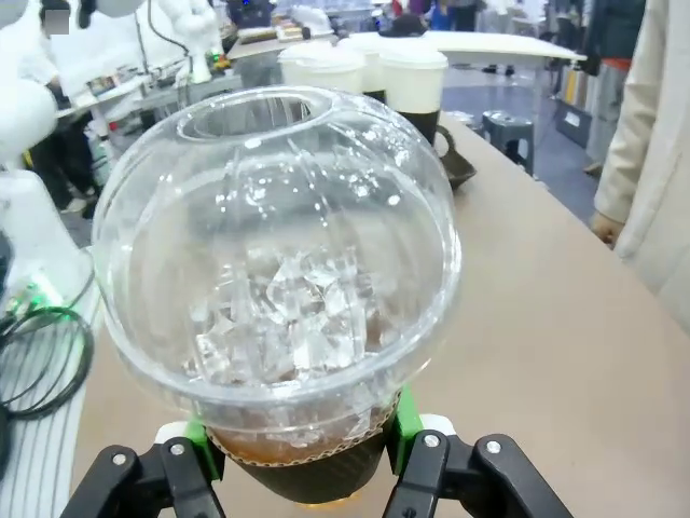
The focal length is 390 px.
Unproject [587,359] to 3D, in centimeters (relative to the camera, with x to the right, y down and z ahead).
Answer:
(21.1, 8.0, 29.0)

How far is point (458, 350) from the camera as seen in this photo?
1.040 feet

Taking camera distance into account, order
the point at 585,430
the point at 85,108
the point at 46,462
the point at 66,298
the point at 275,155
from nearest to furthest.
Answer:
1. the point at 275,155
2. the point at 585,430
3. the point at 46,462
4. the point at 66,298
5. the point at 85,108

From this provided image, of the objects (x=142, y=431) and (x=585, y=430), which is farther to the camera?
(x=142, y=431)

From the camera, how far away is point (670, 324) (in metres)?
0.299

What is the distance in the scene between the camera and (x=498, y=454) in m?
0.086

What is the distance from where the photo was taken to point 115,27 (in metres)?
1.646

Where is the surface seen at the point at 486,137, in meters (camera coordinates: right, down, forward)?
(0.797, -0.739, 2.022)

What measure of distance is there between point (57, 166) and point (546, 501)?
2953 millimetres

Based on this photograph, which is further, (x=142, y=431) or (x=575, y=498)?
(x=142, y=431)

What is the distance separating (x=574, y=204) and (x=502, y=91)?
2.484 meters

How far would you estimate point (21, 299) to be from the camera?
54.8cm

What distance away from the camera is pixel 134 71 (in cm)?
190.0

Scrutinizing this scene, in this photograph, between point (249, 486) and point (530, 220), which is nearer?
point (249, 486)

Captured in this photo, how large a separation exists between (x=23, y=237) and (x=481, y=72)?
5297 mm

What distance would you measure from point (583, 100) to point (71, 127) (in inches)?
146.79

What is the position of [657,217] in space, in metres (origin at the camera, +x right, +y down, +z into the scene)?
(0.403, -0.066, 0.387)

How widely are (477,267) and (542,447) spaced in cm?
20.2

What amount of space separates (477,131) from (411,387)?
193.3 centimetres

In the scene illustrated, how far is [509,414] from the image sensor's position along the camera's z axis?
26.5cm

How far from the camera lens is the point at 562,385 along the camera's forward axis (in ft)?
0.906

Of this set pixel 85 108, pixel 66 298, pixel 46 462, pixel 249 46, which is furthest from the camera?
pixel 249 46

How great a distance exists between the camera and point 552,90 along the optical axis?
3160 millimetres
